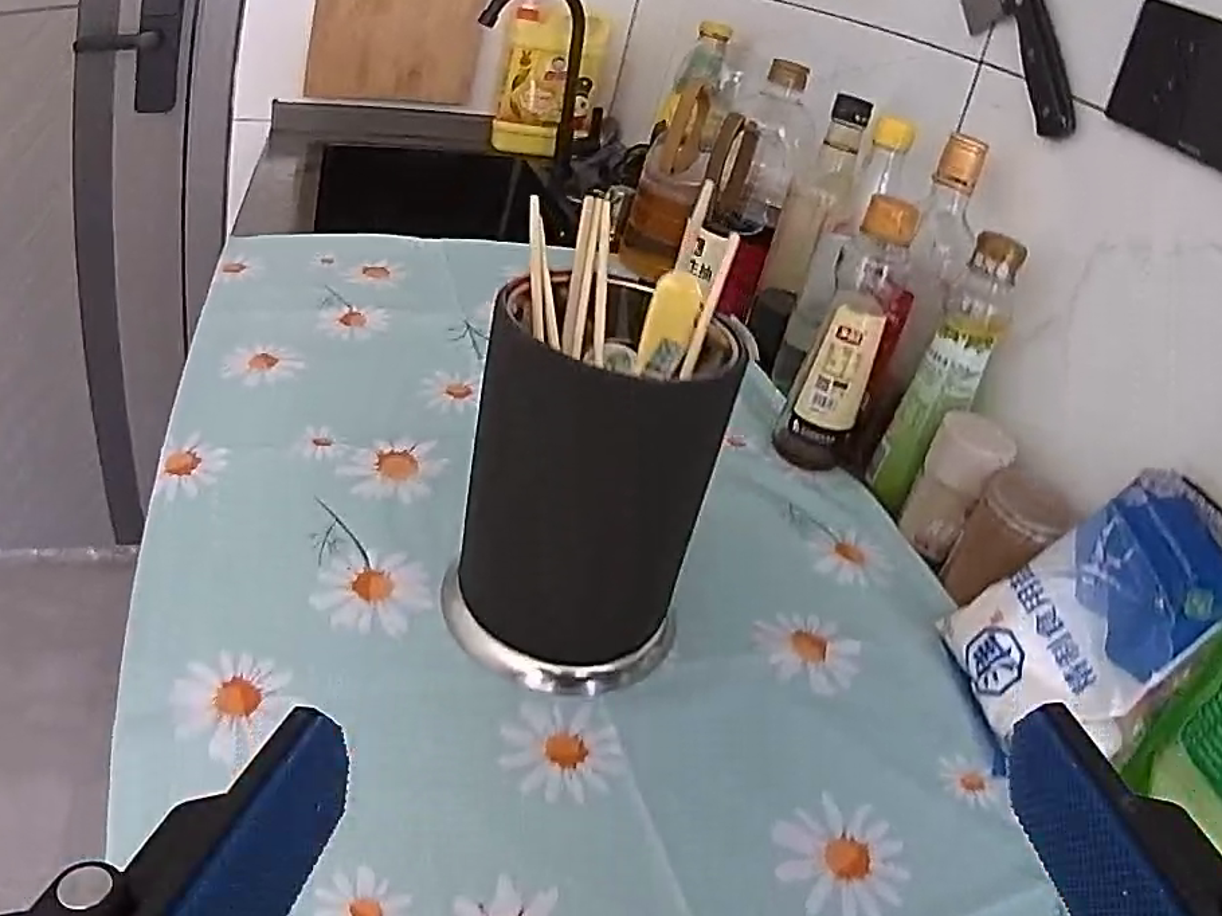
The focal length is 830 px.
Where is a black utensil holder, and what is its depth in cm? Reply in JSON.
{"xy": [594, 501], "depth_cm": 32.8}
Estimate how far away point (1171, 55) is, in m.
0.389
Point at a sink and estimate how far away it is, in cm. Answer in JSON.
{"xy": [426, 179], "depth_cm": 113.3}
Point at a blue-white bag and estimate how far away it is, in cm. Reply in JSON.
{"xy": [1097, 609], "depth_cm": 41.2}
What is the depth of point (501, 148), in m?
1.164
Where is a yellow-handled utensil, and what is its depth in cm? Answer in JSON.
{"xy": [670, 320], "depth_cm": 29.5}
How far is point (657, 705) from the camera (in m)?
0.387
